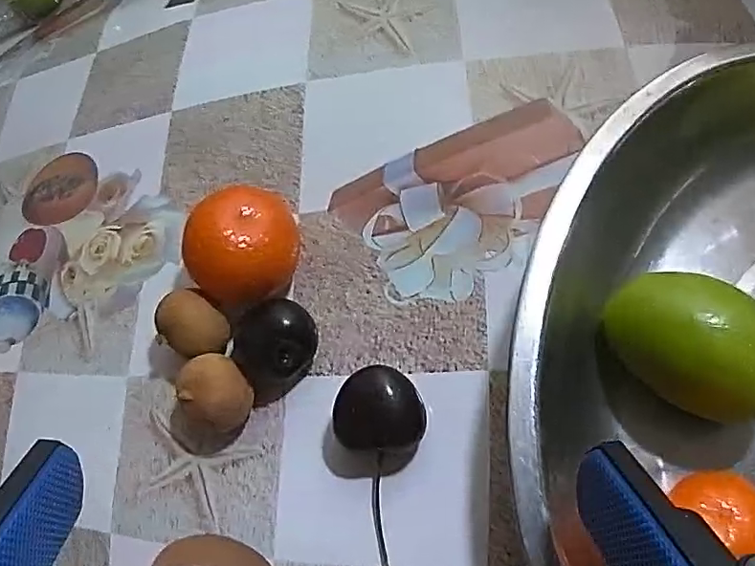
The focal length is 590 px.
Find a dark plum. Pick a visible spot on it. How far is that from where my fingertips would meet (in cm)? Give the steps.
Where the fingertips would meet: at (330, 439), depth: about 12.9 cm
Dark plum: at (274, 340), depth: about 18.1 cm
Forward = object depth - fingertip depth = 18.1 - 12.9 = 5.2 cm
Right of the fingertips: about -1.7 cm
Down from the fingertips: about -1.7 cm
Straight-line distance = sqrt(forward^2 + right^2 + down^2) = sqrt(5.2^2 + (-1.7)^2 + (-1.7)^2) = 5.7 cm
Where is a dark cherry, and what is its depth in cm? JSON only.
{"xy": [379, 407], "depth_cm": 16.2}
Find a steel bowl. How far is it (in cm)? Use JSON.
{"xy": [540, 291], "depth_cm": 14.7}
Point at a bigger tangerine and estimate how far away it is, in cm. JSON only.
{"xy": [240, 245], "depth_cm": 18.5}
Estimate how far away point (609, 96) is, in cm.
19.4
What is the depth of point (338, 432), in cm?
16.8
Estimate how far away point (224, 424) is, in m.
0.181
